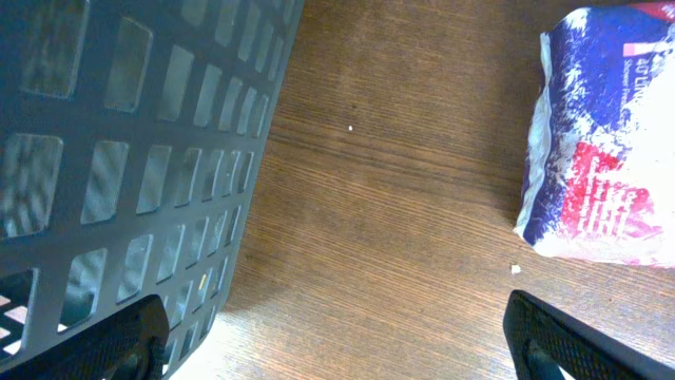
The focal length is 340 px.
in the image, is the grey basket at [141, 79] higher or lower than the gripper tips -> In the image, the grey basket at [141, 79] appears higher than the gripper tips.
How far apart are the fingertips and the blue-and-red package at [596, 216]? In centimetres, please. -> 15.5 centimetres from the fingertips.
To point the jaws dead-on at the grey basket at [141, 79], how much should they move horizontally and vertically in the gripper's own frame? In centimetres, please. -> Aligning the claw with the grey basket at [141, 79] in the gripper frame takes 6.4 centimetres left and 5.6 centimetres up.
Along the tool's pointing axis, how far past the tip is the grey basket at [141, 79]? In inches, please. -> Close to 1.8 inches.
